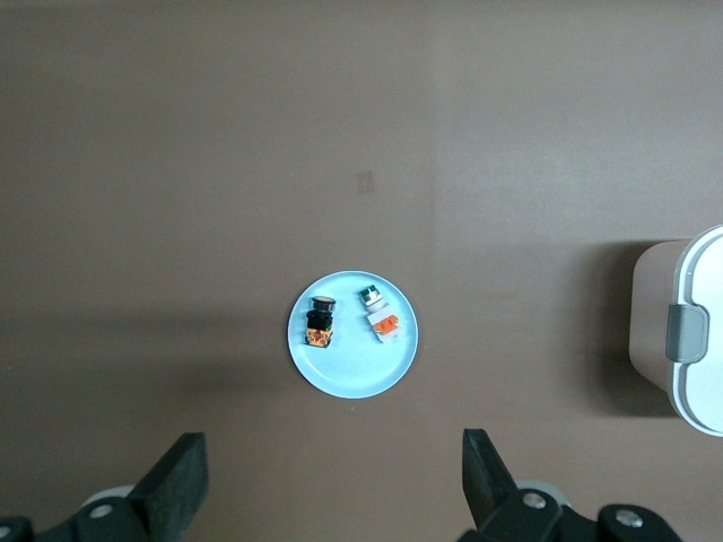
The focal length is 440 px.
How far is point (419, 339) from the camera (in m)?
0.64
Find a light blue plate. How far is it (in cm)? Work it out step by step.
Position in the image: (357, 367)
Opposite edges: (288, 334), (417, 334)
Apparent span = 417 - 288 = 129 px
Physical span ~ 18.5 cm
Distance = focal length * physical span / apparent span = 440 * 18.5 / 129 = 63.1 cm
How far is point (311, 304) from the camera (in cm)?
62.9
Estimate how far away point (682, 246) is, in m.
0.51
